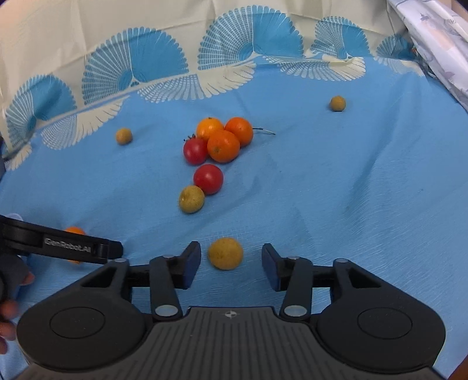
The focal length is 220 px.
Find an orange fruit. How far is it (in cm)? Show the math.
Location: (223, 145)
Edges: (209, 138), (237, 155)
Size in the image = √((237 − 209)² + (155 − 138)²) = 33 px
Real size ≈ 3.7 cm
Depth = focal length × real size / size in the image = 220 × 3.7 / 33 = 24.7 cm
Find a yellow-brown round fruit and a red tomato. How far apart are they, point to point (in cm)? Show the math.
Yellow-brown round fruit: pixel (225, 252), depth ≈ 15.4 cm
Red tomato: pixel (208, 177), depth ≈ 21.3 cm
Difference across the image ≈ 6.1 cm
Depth difference = 21.3 − 15.4 = 5.9 cm
Distance = √(difference across the image² + depth difference²) = √(6.1² + 5.9²) = 8.5 cm
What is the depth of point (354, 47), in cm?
46.2
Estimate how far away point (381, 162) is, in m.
0.201
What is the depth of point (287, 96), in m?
0.331
